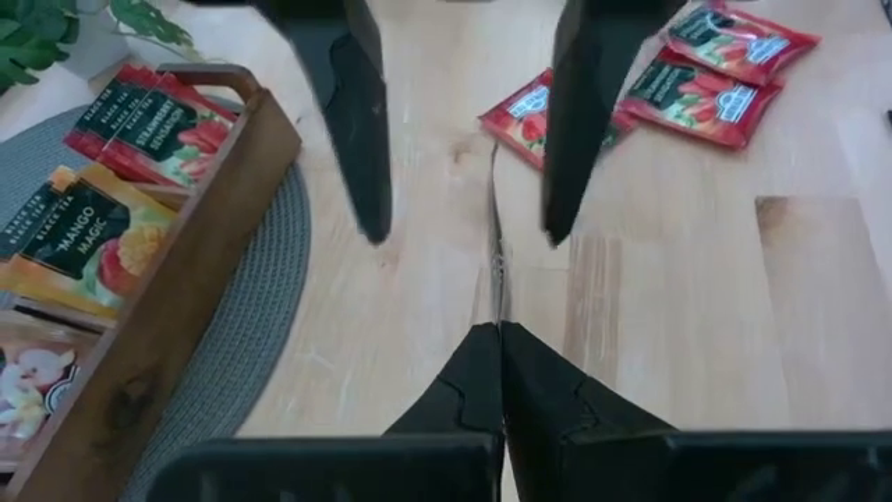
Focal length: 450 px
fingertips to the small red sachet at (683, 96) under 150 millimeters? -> no
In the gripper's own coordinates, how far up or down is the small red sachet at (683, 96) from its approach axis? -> up 53 millimeters
